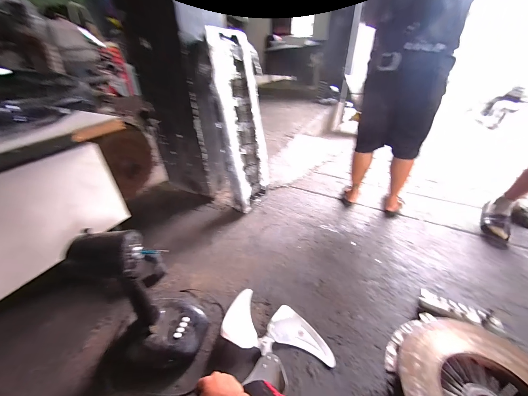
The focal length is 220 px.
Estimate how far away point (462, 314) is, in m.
0.84
